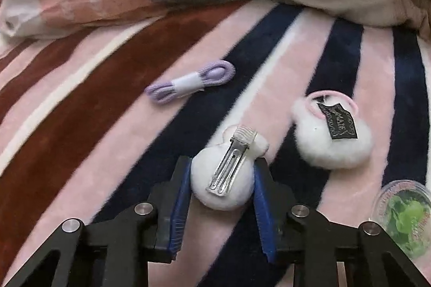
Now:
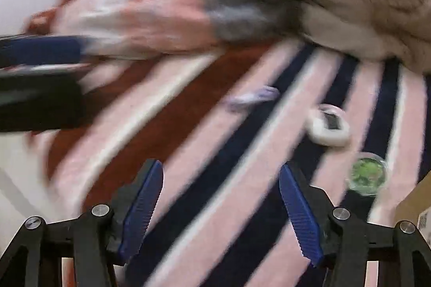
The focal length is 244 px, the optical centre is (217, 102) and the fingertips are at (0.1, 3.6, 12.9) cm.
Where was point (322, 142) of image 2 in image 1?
[326, 164]
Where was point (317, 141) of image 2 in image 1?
[317, 162]
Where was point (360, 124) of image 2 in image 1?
[382, 123]
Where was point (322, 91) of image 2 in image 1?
[313, 67]
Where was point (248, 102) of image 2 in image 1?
[183, 88]
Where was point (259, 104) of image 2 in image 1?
[200, 91]
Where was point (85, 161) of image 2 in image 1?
out of view
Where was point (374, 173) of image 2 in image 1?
[421, 221]
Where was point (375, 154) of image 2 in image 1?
[417, 182]
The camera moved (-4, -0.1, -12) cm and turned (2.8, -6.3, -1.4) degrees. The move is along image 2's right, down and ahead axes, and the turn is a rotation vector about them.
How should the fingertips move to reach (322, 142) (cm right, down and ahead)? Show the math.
Same point in image 1: (326, 164)
Lens distortion: significant, but it mostly cancels in the depth
Corrected for the turn = (326, 164) rotated by (-2.8, 6.3, 1.4) degrees = (360, 184)
Parallax in y = 184 - 142 = 42 px
Pixels from centre = 184 - 102 = 82 px
Depth = (focal length * move down - pixels from centre * move ahead) / parallax = (244 * (-0.1) - 82 * (-12)) / 42 = (-24.4 - (-984)) / 42 = 959.6 / 42 = 22.8 cm
Right of the camera ≈ 10.6 cm
Down from the camera ≈ 4.0 cm
From the fingertips = (right, down, depth) - fingertips = (10.6, 4.0, 22.8) - (0.1, 3.6, 12.9) = (10.5, 0.4, 9.9) cm
Between the fingers? no
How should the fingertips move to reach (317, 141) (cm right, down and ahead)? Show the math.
Same point in image 1: (317, 162)
Lens distortion: significant, but it mostly cancels in the depth
Corrected for the turn = (317, 162) rotated by (-2.8, 6.3, 1.4) degrees = (350, 181)
Parallax in y = 181 - 141 = 40 px
Pixels from centre = 181 - 102 = 79 px
Depth = (focal length * move down - pixels from centre * move ahead) / parallax = (244 * (-0.1) - 79 * (-12)) / 40 = (-24.4 - (-948)) / 40 = 923.6 / 40 = 23.1 cm
Right of the camera ≈ 10.2 cm
Down from the camera ≈ 3.9 cm
From the fingertips = (right, down, depth) - fingertips = (10.2, 3.9, 23.1) - (0.1, 3.6, 12.9) = (10.1, 0.3, 10.2) cm
Between the fingers? no
